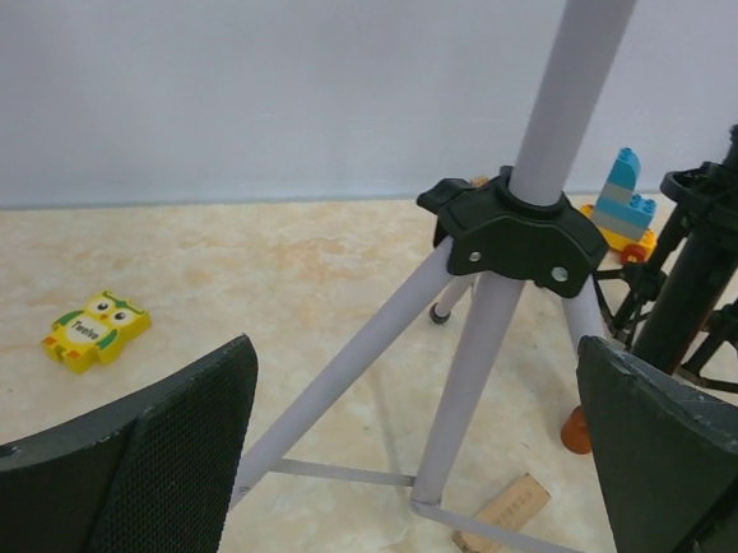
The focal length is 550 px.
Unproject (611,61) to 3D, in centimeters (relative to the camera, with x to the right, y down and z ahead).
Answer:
(7.3, -6.5, 16.0)

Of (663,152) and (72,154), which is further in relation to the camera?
(663,152)

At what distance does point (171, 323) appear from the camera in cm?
49.7

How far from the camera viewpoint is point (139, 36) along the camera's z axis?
537mm

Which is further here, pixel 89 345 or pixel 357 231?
pixel 357 231

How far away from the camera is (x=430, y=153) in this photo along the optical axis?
0.683m

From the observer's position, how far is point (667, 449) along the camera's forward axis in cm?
9.2

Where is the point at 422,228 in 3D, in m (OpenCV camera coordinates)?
(0.063, -0.055, 0.637)

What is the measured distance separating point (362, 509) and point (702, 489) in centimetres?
33.9

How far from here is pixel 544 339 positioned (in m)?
0.525

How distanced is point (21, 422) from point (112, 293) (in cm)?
13.6

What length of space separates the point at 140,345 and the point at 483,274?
35.6 cm

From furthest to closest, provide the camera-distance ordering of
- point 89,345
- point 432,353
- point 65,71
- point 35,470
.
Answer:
1. point 65,71
2. point 432,353
3. point 89,345
4. point 35,470

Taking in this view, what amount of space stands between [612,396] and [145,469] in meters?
0.095

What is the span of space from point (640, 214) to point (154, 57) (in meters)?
0.535

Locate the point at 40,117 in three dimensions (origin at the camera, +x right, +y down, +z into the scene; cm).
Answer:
(-32.1, -15.6, 56.6)

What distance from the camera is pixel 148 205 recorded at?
2.104 feet

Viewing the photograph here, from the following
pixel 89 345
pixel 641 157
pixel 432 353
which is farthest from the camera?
pixel 641 157

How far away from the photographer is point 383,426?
43.9 cm

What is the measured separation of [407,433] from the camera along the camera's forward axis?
435 mm

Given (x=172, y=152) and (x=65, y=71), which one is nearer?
(x=65, y=71)

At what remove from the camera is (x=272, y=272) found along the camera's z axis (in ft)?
1.832

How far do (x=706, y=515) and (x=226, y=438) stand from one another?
0.096 meters
